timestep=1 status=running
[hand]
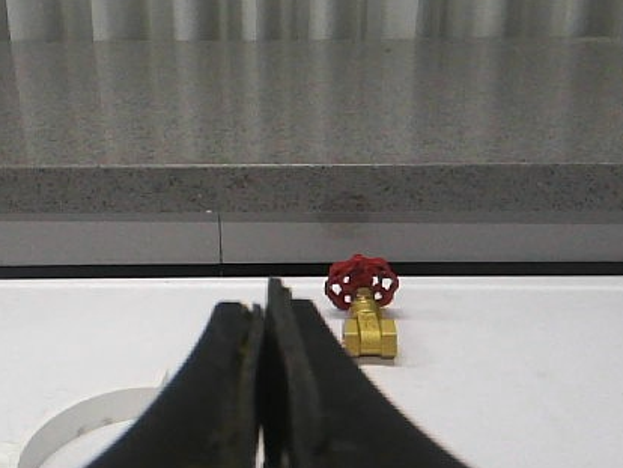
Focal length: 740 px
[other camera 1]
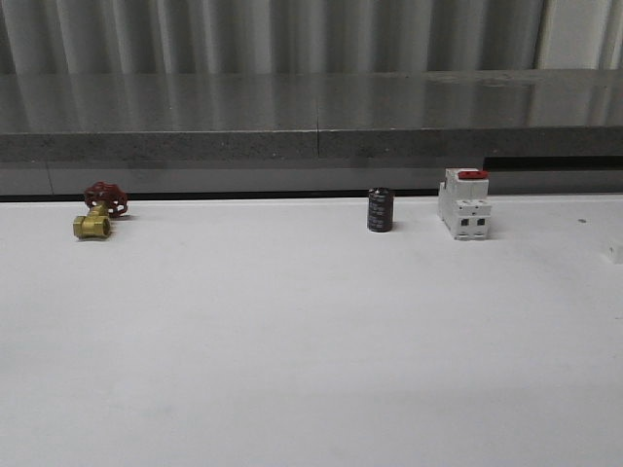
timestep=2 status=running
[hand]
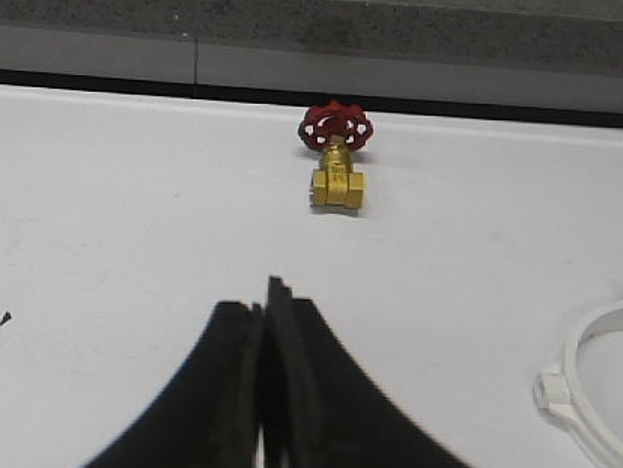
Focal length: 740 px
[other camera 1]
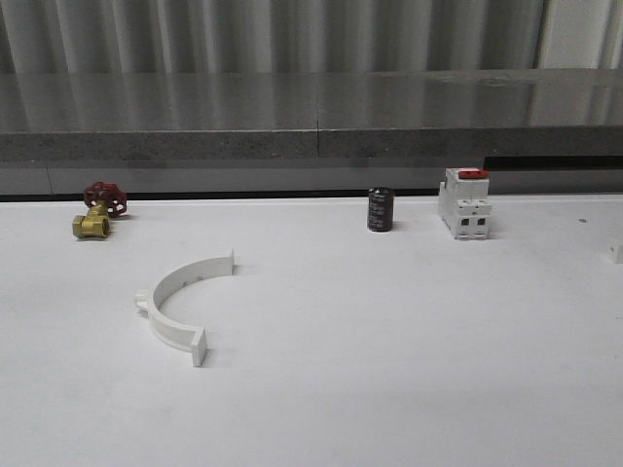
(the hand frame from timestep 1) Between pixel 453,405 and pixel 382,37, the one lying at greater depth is pixel 382,37.
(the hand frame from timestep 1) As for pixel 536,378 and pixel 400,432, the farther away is pixel 536,378.
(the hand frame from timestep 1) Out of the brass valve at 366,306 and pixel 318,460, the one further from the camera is the brass valve at 366,306.
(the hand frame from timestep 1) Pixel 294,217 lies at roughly fifty-eight centimetres from the camera.
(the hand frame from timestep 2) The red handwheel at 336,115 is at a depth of fifty-one centimetres.
